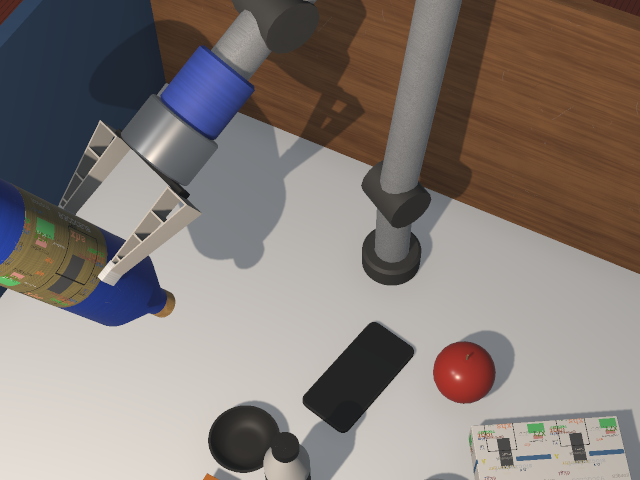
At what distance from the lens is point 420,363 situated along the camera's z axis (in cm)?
143.1

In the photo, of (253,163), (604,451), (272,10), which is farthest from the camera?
(253,163)

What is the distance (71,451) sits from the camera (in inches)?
54.01

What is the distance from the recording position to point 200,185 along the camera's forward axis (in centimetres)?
158.5

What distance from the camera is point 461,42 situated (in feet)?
4.32

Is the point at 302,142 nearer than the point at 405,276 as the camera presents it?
No

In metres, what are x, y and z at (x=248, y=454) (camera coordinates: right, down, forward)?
(-0.086, 0.257, 1.363)

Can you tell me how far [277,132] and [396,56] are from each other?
0.30 metres

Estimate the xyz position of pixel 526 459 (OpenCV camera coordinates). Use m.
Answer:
(0.240, 0.255, 1.322)

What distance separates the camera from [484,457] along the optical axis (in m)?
1.32

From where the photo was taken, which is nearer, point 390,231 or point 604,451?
point 604,451

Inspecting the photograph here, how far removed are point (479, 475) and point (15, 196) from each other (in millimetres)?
634

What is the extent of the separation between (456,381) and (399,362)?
0.317 ft

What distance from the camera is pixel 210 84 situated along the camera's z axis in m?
1.06

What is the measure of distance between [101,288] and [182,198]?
0.12 metres

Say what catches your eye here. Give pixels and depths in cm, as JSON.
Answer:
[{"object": "bowl", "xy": [242, 438], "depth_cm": 137.4}, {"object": "phone", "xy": [358, 377], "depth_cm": 141.2}]

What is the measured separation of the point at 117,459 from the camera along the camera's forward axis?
53.76 inches

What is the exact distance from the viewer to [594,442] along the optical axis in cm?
133.3
